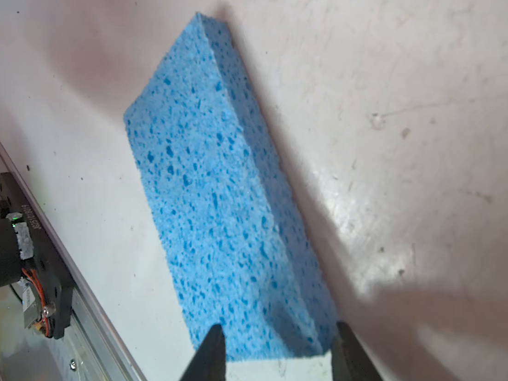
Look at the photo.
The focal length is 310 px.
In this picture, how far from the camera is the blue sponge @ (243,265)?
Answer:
11.2 centimetres
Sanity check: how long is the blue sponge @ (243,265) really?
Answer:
11.7 centimetres
